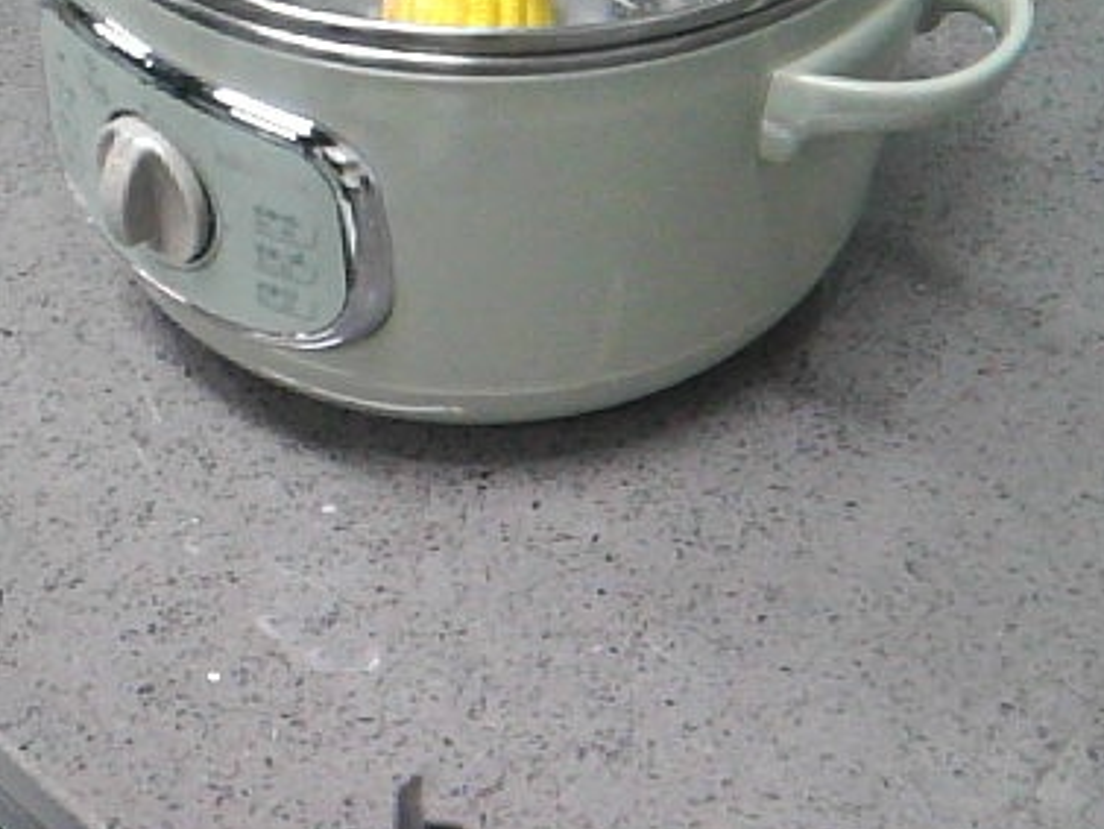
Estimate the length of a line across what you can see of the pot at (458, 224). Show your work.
Real size ≈ 21.8 cm
Edges: (60, 153), (877, 153)
Size in the image = 877 − 60 = 817 px
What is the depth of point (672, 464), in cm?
41.9
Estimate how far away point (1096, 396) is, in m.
0.430
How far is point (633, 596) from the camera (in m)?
0.392
